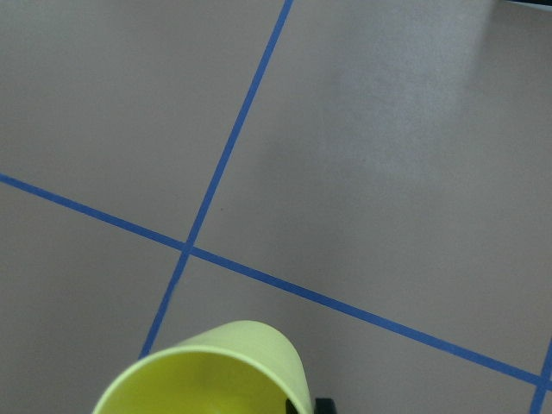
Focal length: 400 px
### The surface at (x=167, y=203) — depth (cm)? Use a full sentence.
Along the camera's viewing axis, the surface at (x=167, y=203) is 47.6 cm out.

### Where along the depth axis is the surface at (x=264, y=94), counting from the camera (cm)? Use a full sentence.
Seen from the camera, the surface at (x=264, y=94) lies at a depth of 48.5 cm.

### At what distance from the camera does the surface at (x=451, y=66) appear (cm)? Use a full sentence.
The distance between the lens and the surface at (x=451, y=66) is 46.5 cm.

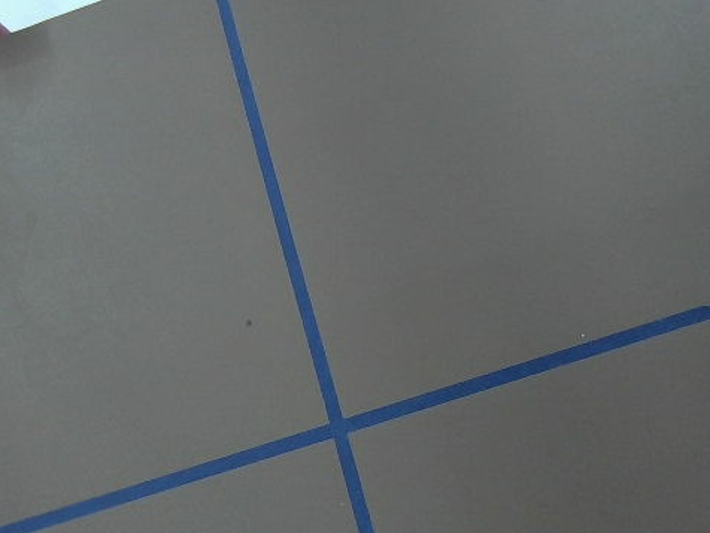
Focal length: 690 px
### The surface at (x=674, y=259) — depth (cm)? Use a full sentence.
Along the camera's viewing axis, the surface at (x=674, y=259) is 48.1 cm out.

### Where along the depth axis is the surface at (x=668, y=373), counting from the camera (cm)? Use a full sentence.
Seen from the camera, the surface at (x=668, y=373) lies at a depth of 46.8 cm.

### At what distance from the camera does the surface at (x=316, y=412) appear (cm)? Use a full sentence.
The distance between the lens and the surface at (x=316, y=412) is 49.9 cm.

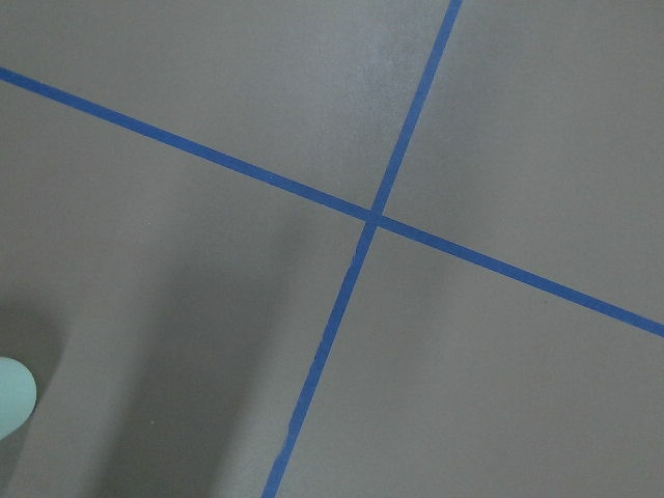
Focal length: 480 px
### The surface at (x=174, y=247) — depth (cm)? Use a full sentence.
Along the camera's viewing axis, the surface at (x=174, y=247) is 38.9 cm out.

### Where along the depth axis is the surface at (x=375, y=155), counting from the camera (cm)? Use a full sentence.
Seen from the camera, the surface at (x=375, y=155) lies at a depth of 41.2 cm.

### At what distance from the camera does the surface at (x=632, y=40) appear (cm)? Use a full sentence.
The distance between the lens and the surface at (x=632, y=40) is 44.6 cm.

